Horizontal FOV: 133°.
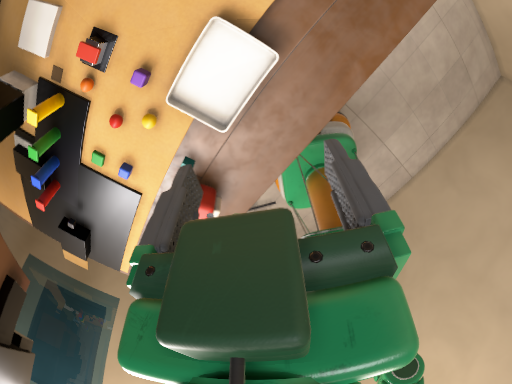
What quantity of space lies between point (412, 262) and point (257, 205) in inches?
47.05

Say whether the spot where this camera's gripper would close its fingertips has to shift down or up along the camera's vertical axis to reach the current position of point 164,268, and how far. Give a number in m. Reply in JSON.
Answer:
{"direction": "down", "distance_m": 0.046}

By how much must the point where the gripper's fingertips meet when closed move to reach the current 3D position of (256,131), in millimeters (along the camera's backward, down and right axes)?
(-218, -88, -1)

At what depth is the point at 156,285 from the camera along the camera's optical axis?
0.225 ft

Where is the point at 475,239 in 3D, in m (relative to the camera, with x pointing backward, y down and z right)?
(-0.840, 0.290, 1.338)

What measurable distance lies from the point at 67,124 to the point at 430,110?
1775 millimetres

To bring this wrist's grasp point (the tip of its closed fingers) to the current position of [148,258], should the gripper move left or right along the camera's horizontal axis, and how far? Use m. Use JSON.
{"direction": "left", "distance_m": 0.046}

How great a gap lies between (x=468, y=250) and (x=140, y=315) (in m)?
1.588

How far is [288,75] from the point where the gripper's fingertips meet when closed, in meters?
0.231

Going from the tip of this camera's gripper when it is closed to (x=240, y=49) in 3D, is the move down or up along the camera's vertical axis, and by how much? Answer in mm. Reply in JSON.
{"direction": "up", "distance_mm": 187}

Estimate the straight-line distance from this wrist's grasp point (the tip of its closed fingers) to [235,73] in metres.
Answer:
0.211

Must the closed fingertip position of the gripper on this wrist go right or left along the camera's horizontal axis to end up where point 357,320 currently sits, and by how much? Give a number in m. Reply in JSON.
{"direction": "right", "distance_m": 0.024}

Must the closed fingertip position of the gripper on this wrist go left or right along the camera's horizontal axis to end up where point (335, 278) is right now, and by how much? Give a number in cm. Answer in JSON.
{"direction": "right", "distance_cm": 2.1}

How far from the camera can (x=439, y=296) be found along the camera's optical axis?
91.0 centimetres

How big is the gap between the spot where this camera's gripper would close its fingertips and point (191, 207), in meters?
0.055

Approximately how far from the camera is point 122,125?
335mm

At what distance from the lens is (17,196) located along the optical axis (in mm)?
425

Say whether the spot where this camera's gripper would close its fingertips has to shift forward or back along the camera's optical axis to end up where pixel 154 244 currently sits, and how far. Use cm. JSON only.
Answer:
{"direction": "back", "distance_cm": 5.9}

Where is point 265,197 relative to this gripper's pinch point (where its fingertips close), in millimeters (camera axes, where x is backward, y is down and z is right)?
(-1371, 56, 64)

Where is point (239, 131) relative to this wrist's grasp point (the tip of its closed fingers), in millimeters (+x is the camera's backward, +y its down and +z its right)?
(-217, -88, -31)
